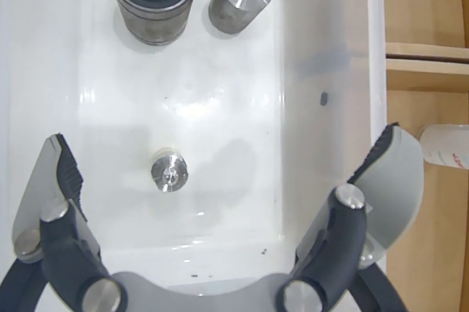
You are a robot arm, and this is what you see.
### Compared with the small silver stud, which side is the white tray at [90, 84] on in the image, left or right?
1: right
2: left
2: left

### Given the small silver stud, is the white tray at [90, 84] down or up from it in the picture?
1: down
2: up
2: up

### Is the small silver stud wider than 60mm across?
1: Yes
2: No
2: No

